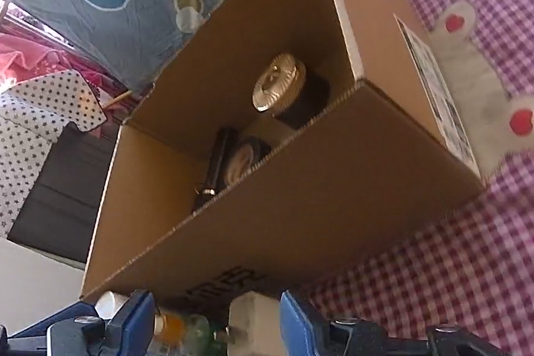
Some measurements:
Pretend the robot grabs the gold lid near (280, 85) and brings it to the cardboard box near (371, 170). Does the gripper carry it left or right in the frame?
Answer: Right
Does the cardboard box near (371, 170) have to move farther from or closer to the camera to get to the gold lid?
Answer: Farther
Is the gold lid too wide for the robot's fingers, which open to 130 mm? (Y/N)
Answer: N
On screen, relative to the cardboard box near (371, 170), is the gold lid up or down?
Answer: Up
